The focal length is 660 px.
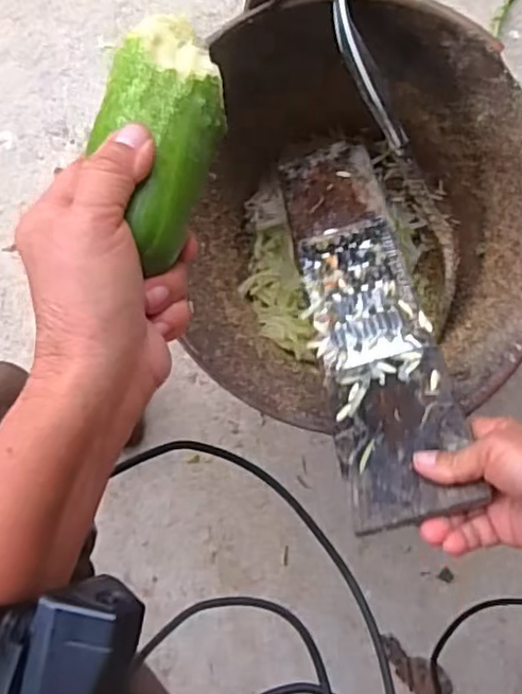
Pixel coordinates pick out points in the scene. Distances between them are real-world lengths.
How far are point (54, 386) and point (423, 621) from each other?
572 mm

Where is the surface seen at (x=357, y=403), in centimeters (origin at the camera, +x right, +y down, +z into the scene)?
(6.5, 3.7, 44.2)

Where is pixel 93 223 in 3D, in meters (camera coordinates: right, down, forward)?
(-0.066, -0.049, 0.261)

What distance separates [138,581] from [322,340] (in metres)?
0.406

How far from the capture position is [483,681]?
698 millimetres

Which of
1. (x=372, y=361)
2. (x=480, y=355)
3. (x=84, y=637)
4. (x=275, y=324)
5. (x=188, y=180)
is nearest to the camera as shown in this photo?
(x=84, y=637)

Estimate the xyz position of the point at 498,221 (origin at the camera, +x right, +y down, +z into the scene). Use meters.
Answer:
(0.208, -0.110, 0.555)

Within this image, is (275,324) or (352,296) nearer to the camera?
(352,296)

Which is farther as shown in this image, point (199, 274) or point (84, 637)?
point (199, 274)

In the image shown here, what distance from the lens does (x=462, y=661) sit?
70.3 cm

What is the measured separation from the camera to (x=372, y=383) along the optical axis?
17.62 inches

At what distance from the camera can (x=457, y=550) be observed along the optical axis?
15.03 inches

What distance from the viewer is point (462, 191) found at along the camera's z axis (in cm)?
63.2

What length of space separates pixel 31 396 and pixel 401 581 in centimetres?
54.9

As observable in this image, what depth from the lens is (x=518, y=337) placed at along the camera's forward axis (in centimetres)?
46.6

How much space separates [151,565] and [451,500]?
0.443 meters

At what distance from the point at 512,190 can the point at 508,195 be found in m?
0.011

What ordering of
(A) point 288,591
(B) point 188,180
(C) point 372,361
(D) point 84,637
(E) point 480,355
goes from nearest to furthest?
(D) point 84,637, (B) point 188,180, (C) point 372,361, (E) point 480,355, (A) point 288,591

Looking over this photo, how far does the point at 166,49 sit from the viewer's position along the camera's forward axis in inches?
13.04

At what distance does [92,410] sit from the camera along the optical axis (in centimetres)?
26.3

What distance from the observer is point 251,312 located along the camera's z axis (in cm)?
66.1

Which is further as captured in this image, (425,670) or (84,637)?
(425,670)

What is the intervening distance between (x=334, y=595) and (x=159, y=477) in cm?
22.6
